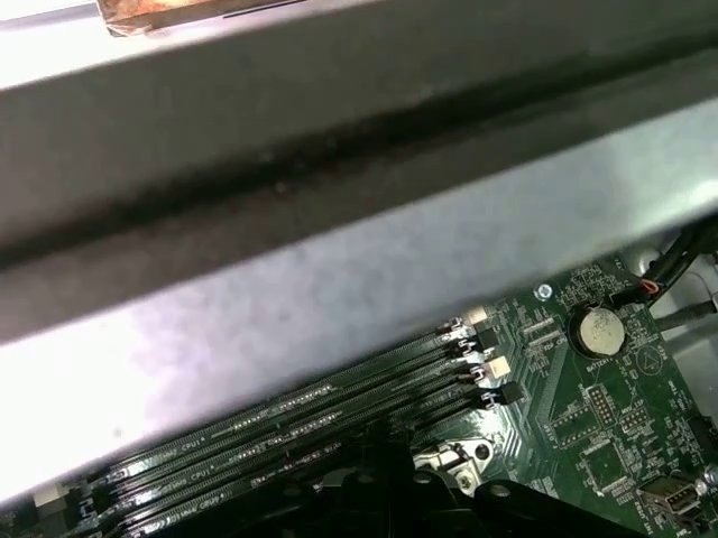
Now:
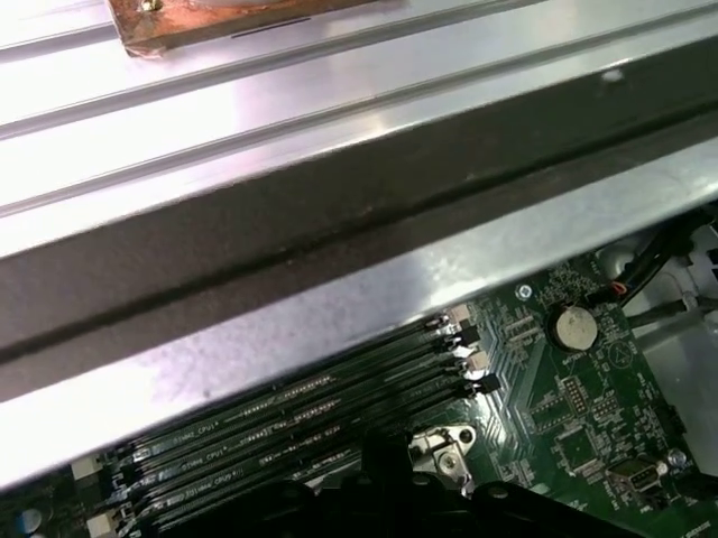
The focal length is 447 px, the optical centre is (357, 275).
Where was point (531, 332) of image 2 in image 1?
[551, 336]
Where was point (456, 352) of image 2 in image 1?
[470, 358]
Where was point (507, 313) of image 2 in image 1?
[525, 314]
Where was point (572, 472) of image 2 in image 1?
[600, 491]
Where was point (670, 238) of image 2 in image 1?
[698, 234]
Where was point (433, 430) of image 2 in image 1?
[446, 446]
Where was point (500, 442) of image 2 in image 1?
[520, 458]
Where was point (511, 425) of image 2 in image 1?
[531, 439]
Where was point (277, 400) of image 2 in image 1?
[271, 412]
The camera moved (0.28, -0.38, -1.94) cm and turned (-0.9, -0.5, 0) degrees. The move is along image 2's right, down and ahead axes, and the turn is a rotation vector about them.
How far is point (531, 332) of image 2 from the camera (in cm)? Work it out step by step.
In image 1: (551, 336)
Lens distortion: small
Without the rotation = (551, 336) rotated by (0.9, 0.5, 0) degrees = (555, 329)
Parallax in x = 555 - 531 = 24 px
Pixels from centre = 555 - 357 = 198 px
Depth = (focal length · move right - pixels from centre · move ahead) / parallax = (447 · 0.28 - 198 · (-1.94)) / 24 = (125.16 - (-384.12)) / 24 = 509.28 / 24 = 21.2 cm
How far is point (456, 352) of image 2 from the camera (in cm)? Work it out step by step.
In image 1: (470, 358)
Lens distortion: small
Without the rotation = (470, 358) rotated by (0.9, 0.5, 0) degrees = (474, 351)
Parallax in x = 474 - 456 = 18 px
Pixels from centre = 474 - 357 = 117 px
Depth = (focal length · move right - pixels from centre · move ahead) / parallax = (447 · 0.28 - 117 · (-1.94)) / 18 = (125.16 - (-226.98)) / 18 = 352.14 / 18 = 19.6 cm
